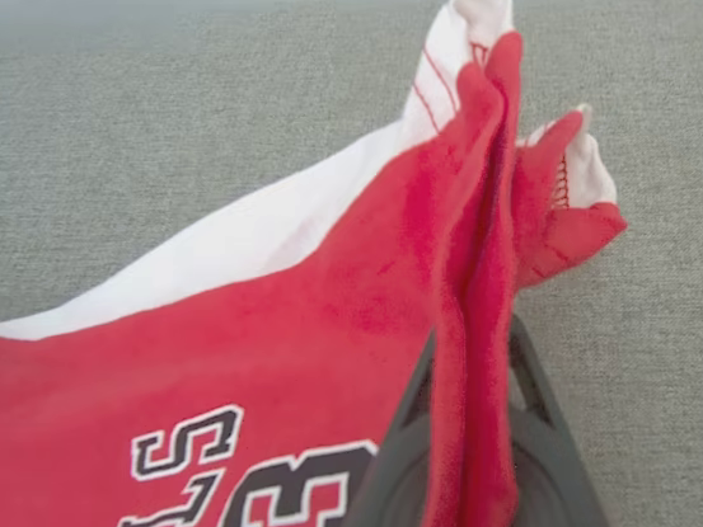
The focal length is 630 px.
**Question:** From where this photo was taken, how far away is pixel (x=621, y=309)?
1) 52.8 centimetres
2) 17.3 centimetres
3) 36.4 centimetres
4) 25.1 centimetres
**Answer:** 2) 17.3 centimetres

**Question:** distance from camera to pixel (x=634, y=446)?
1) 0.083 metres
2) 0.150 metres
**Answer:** 2) 0.150 metres

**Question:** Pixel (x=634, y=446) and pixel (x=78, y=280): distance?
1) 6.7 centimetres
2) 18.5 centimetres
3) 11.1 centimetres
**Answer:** 2) 18.5 centimetres

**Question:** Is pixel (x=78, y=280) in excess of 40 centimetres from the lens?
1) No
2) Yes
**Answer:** 1) No

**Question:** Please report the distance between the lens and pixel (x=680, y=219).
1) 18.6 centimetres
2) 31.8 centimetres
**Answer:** 1) 18.6 centimetres

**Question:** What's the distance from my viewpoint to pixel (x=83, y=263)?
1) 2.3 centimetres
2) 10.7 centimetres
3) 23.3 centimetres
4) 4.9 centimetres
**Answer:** 3) 23.3 centimetres

